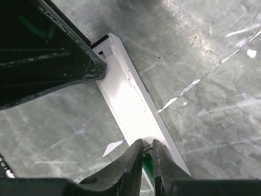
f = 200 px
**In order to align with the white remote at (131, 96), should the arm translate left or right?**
left

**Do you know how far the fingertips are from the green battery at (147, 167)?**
1.9 centimeters

